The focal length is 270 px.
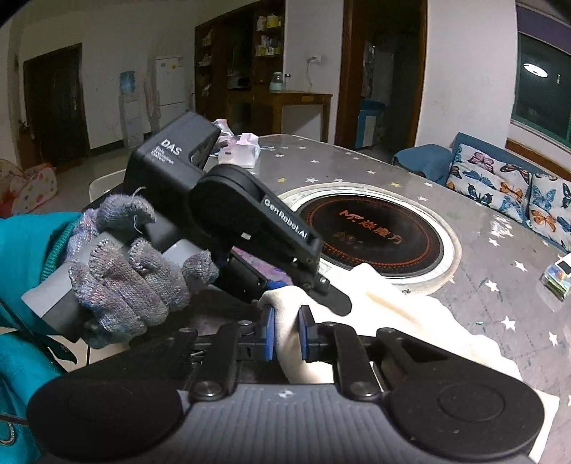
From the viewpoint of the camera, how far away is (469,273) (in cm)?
30.2

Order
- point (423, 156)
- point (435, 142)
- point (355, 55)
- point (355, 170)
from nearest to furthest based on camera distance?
point (355, 170)
point (423, 156)
point (435, 142)
point (355, 55)

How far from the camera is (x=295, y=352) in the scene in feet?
0.44

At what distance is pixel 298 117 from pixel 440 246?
2.82 meters

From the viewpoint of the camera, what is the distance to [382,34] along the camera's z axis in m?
2.80

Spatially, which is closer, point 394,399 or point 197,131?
point 394,399

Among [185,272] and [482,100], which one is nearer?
[185,272]

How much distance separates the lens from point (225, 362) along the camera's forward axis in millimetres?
65

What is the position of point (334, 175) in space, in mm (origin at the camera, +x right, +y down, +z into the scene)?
(110, -160, 573)

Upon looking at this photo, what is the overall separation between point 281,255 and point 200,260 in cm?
5.2

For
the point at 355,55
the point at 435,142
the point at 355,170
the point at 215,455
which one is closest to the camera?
the point at 215,455

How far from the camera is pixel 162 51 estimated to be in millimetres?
3159

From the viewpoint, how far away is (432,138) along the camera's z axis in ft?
6.09

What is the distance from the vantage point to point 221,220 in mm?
163

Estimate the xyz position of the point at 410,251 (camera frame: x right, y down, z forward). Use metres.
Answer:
(0.178, 0.007, 0.349)

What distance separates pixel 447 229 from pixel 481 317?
0.670 feet

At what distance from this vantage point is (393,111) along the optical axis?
3.27m

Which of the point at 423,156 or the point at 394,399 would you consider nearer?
the point at 394,399

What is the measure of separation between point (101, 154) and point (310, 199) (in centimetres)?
453.0

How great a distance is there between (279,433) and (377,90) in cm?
436.6

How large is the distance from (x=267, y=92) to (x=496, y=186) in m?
2.04

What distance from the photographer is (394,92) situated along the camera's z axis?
3188 millimetres

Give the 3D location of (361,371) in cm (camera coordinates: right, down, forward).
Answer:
(2.0, 3.2, 6.1)
